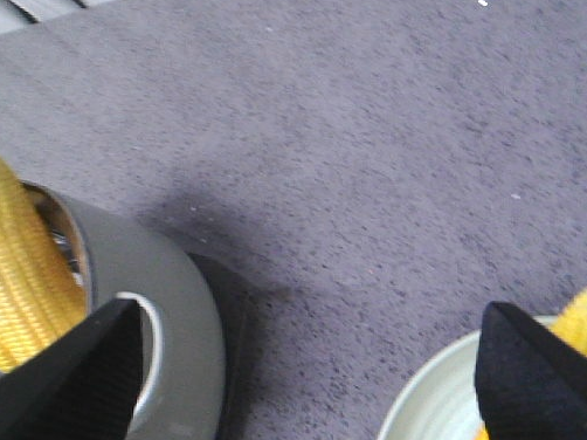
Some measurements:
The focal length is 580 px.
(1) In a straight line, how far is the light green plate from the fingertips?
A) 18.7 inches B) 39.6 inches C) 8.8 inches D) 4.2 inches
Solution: C) 8.8 inches
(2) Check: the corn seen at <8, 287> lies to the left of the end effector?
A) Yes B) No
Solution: A) Yes
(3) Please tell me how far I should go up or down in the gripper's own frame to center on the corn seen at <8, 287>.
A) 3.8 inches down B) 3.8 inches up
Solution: A) 3.8 inches down
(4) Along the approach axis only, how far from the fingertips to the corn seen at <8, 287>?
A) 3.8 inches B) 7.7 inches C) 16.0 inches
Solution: B) 7.7 inches
